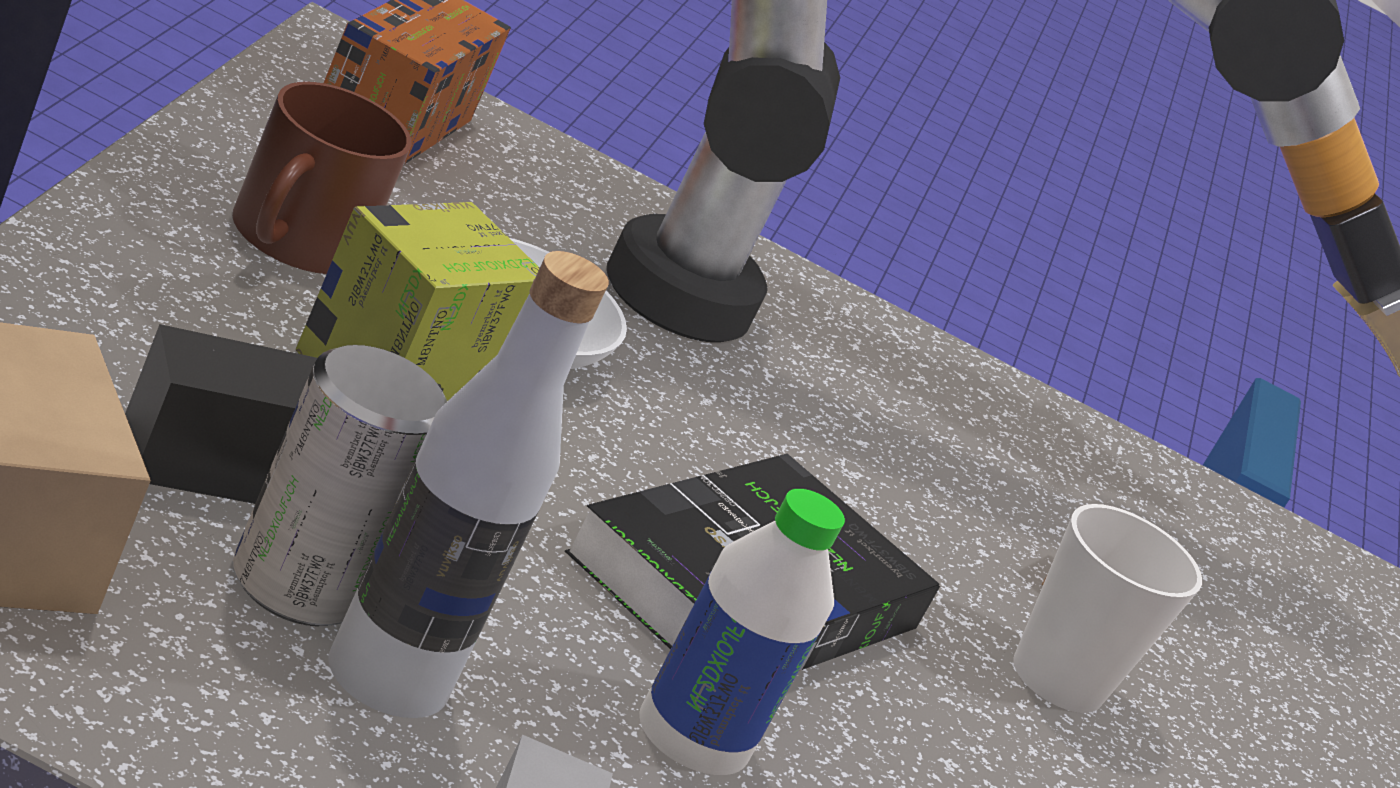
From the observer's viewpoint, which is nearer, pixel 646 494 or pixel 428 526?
pixel 428 526

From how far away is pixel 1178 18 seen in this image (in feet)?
16.620

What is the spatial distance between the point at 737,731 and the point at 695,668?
3.8cm

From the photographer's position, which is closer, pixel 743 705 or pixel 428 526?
pixel 428 526

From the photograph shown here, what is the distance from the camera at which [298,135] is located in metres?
1.551

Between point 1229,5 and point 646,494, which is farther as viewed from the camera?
point 1229,5

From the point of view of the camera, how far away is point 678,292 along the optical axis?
5.567ft

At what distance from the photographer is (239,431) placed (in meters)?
1.343

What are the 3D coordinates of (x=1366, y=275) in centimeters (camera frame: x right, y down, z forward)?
(39.8, -7.1, 165.5)

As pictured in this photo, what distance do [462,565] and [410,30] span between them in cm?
59.6

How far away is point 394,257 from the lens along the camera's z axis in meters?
1.447

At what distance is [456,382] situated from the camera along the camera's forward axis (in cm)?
149.2

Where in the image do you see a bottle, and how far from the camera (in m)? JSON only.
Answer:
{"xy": [745, 639], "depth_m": 1.302}

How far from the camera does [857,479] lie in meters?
1.655

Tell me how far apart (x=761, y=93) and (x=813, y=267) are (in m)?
0.260

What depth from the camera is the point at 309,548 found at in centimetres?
127.8

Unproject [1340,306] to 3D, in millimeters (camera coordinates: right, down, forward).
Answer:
(960, -131, 4160)

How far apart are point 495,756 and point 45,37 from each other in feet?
2.834
